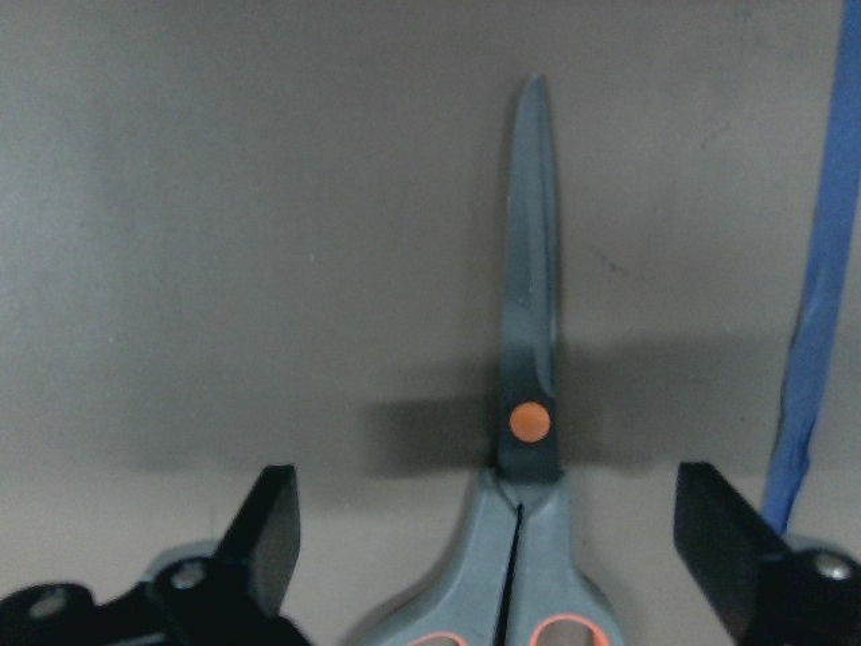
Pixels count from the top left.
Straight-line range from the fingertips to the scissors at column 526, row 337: 0.036 m.
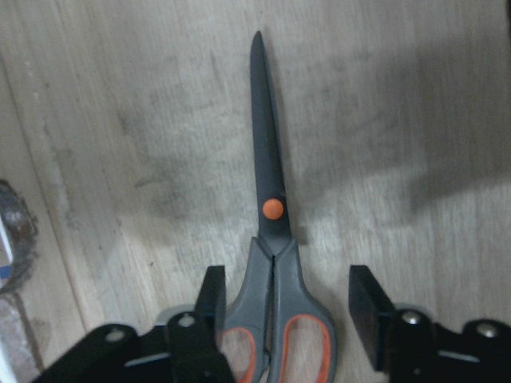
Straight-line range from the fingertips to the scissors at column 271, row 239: 0.029 m.
